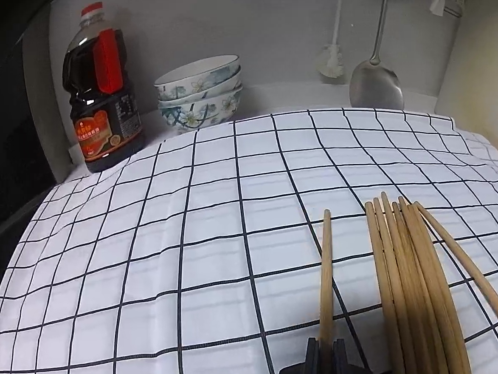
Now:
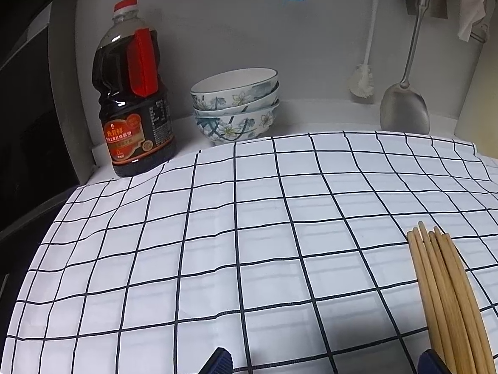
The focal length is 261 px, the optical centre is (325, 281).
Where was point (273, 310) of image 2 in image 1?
[208, 289]
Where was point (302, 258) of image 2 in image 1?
[246, 235]
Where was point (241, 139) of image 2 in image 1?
[204, 125]
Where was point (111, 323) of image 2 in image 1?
[69, 310]
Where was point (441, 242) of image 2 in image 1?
[406, 212]
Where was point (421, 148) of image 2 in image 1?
[393, 123]
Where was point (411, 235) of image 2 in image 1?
[369, 206]
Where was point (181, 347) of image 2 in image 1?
[121, 329]
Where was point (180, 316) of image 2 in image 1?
[125, 299]
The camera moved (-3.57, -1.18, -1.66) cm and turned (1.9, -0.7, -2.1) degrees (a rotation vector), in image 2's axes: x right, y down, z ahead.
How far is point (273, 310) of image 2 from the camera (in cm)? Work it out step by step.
Match in image 1: (208, 289)
Lens distortion: too large to triangulate
Depth ≈ 16.6 cm
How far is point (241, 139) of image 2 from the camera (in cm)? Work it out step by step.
Match in image 1: (204, 125)
Lens distortion: too large to triangulate
Depth ≈ 28.8 cm
